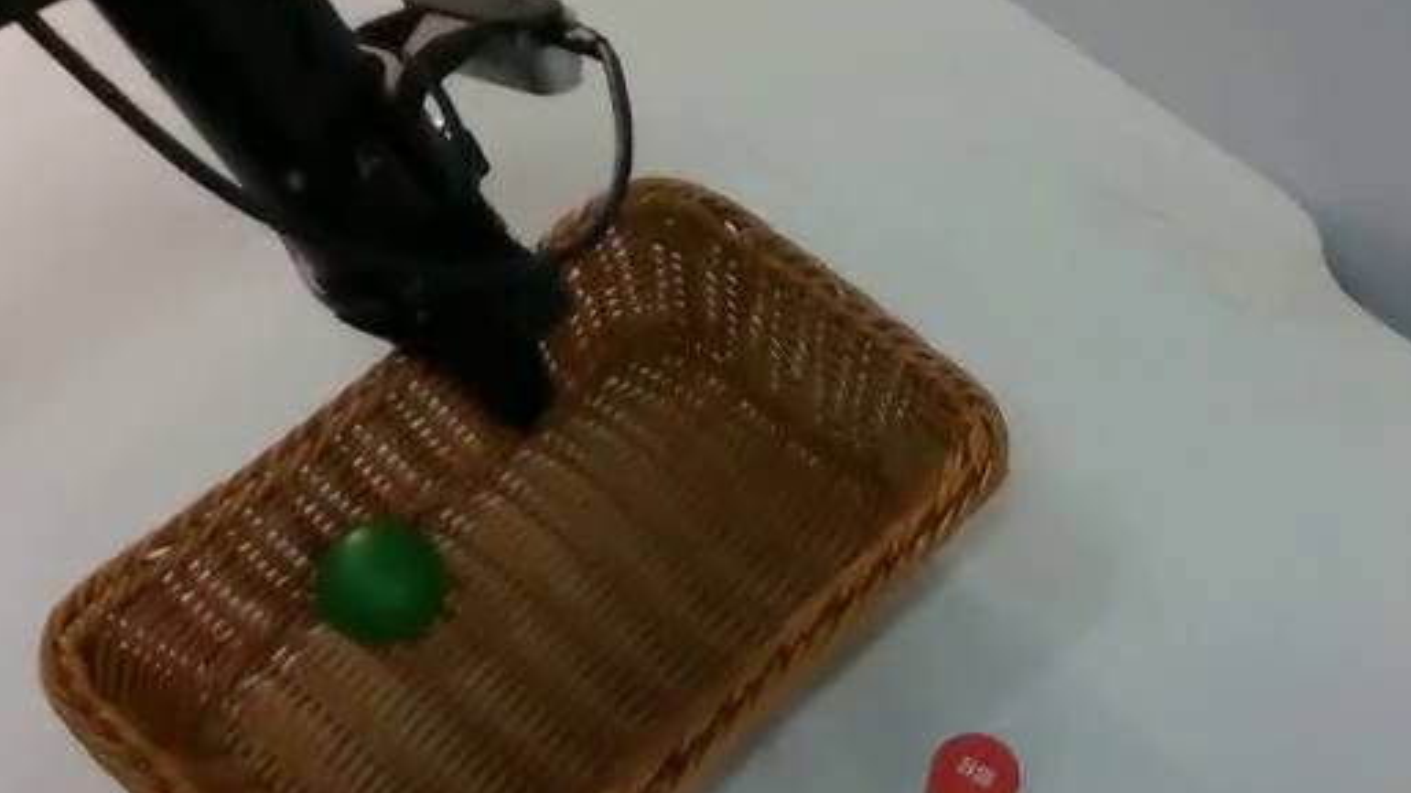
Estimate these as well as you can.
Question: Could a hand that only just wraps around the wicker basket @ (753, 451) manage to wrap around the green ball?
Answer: yes

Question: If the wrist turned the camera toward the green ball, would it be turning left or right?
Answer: left

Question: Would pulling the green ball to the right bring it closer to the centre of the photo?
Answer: yes

